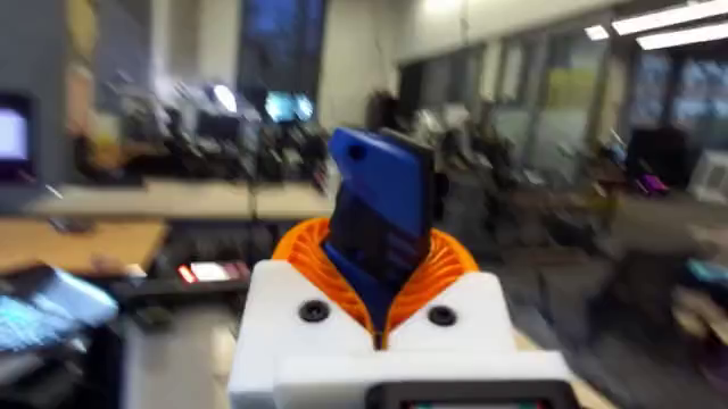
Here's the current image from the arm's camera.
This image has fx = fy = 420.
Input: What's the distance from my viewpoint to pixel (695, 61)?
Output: 14.5 feet
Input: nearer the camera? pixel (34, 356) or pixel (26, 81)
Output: Pixel (34, 356)
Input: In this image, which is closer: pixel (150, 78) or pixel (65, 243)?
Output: Pixel (65, 243)
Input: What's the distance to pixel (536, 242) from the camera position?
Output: 15.4 feet
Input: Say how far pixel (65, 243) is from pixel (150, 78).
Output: 16.2 feet
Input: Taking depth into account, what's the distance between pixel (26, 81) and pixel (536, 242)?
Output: 15.3 feet
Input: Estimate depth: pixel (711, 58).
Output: 14.2 feet
